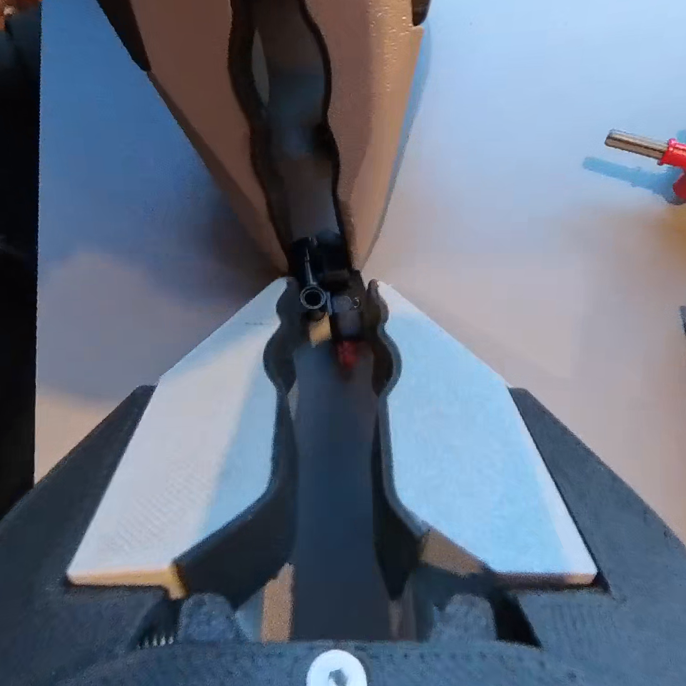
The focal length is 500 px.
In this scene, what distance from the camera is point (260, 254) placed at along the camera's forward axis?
6.43 inches

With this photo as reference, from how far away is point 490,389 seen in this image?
3.77 inches

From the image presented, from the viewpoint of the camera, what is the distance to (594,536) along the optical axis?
0.228 feet

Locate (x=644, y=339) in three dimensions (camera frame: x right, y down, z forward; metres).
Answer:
(0.085, -0.001, 0.144)

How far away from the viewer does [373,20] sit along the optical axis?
4.44 inches

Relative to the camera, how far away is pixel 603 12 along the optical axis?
0.563ft

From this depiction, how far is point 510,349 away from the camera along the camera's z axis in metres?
0.147

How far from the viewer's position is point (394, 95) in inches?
4.80

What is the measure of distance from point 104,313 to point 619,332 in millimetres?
158

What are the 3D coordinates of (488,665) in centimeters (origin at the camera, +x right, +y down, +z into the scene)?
(1.5, 3.3, 5.2)

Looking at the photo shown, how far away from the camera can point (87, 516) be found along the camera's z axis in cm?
7.0

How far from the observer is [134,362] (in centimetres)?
15.8

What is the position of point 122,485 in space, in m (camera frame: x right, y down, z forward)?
(-0.033, 0.021, 0.075)
